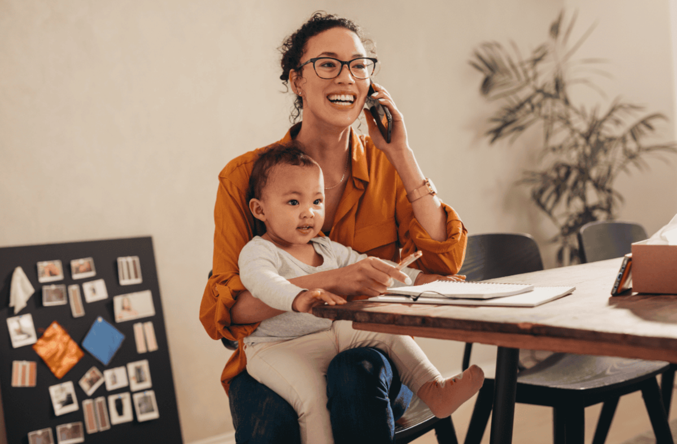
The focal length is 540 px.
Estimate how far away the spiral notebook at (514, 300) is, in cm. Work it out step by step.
Edges: (369, 300), (574, 290)
Real size: about 35.2 cm
Size in pixels = sqrt((574 - 369)^2 + (300 - 290)^2) = 205 px
Distance = focal length * real size / size in pixels = 540 * 35.2 / 205 = 92.7 cm
